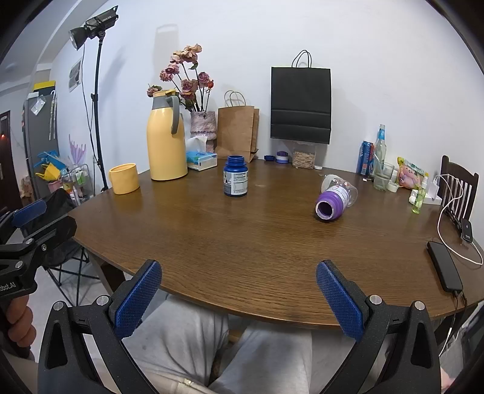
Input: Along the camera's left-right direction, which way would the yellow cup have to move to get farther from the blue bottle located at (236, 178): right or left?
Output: left
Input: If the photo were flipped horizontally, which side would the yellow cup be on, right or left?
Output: right
